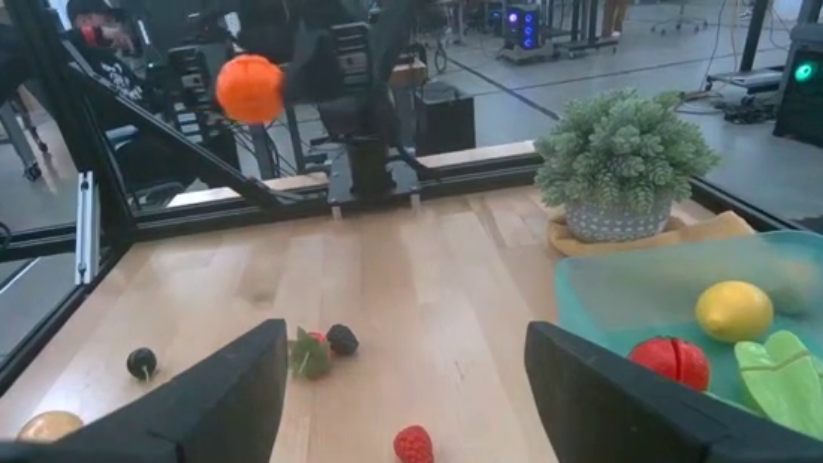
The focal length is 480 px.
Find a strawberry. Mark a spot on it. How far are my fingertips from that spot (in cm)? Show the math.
Where the fingertips would meet: at (414, 347), depth ~ 10.9 cm
Strawberry: at (413, 441), depth ~ 29.7 cm
Ahead = object depth - fingertip depth = 29.7 - 10.9 = 18.8 cm
Right of the fingertips ~ 1.8 cm
Down from the fingertips ~ 9.0 cm
Distance = sqrt(ahead**2 + right**2 + down**2) = sqrt(18.8**2 + 1.8**2 + 9.0**2) = 20.9 cm
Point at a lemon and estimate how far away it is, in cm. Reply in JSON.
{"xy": [735, 307], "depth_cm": 33.0}
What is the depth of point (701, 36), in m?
4.659
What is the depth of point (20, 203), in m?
3.346
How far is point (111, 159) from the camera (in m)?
0.637
